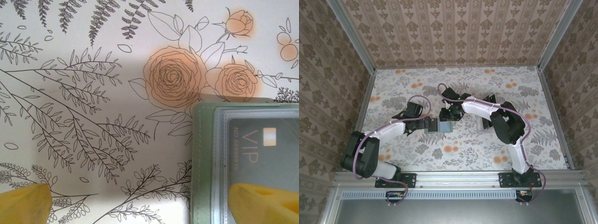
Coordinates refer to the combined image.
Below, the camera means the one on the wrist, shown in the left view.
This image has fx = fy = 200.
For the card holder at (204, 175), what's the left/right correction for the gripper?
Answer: Right by 1.4 inches.
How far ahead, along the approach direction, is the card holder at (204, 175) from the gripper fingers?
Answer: 0.9 inches.
